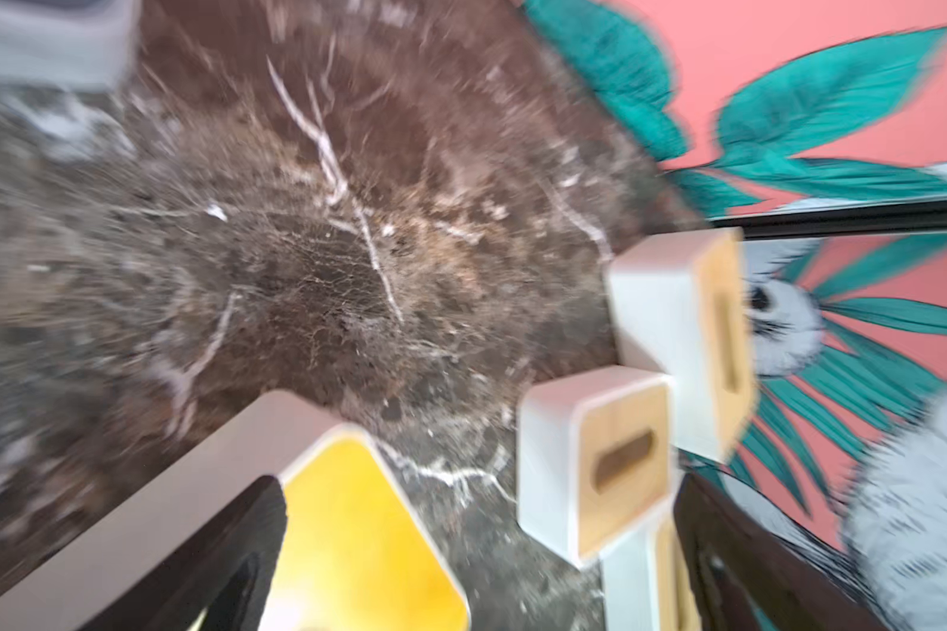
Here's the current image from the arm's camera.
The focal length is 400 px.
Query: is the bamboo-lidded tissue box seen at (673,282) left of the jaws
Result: No
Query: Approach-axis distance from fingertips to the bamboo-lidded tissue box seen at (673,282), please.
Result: Still 279 mm.
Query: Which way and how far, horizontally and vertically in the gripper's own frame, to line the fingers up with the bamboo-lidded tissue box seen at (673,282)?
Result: Move 193 mm right and 99 mm down.
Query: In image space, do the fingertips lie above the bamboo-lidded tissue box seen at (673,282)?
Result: No.
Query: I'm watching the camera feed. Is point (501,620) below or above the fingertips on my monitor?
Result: In the camera image, point (501,620) is below the fingertips.
